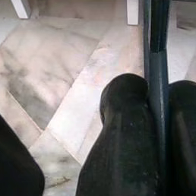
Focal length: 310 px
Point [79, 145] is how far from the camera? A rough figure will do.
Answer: 859 mm
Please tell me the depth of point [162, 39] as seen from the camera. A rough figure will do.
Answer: 79 mm
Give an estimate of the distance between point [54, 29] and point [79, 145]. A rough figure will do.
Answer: 430 mm
